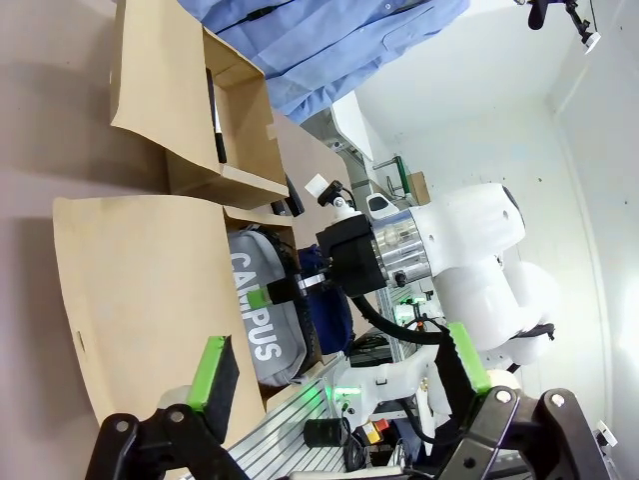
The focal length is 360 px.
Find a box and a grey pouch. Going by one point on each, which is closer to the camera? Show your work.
Box: pixel (161, 102), depth ≈ 29.0 cm
Grey pouch: pixel (276, 339), depth ≈ 44.9 cm
Compare the depths: 29.0 < 44.9
Closer: box
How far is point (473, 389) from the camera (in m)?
0.095
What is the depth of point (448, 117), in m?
3.084
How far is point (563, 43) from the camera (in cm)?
205.2
